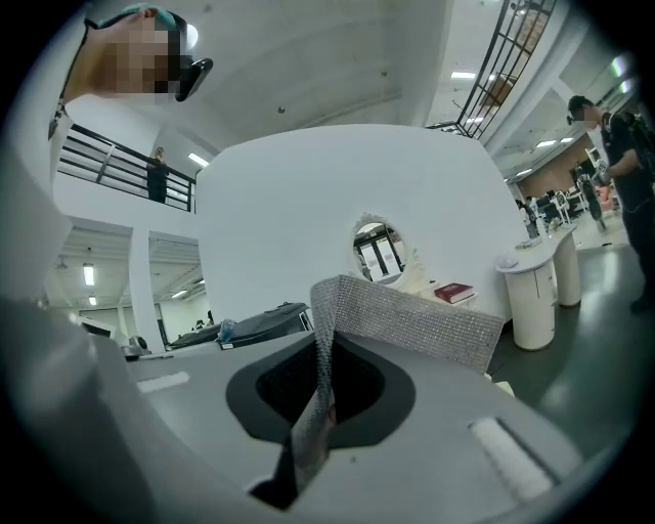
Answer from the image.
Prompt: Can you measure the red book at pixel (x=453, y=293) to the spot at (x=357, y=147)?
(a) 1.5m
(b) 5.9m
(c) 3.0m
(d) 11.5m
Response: (a) 1.5m

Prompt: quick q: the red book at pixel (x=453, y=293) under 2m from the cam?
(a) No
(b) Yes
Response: (b) Yes

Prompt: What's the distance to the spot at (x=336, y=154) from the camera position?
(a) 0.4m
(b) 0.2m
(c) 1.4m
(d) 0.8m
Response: (c) 1.4m

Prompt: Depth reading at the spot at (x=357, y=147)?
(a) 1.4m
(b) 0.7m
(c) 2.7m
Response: (a) 1.4m

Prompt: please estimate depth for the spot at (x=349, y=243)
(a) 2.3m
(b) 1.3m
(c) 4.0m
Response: (b) 1.3m

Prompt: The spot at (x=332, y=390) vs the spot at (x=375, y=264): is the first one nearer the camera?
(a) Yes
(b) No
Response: (a) Yes

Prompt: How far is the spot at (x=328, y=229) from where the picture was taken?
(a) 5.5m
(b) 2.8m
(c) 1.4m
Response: (c) 1.4m

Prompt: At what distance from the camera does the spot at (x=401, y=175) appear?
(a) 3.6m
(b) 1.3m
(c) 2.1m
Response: (b) 1.3m

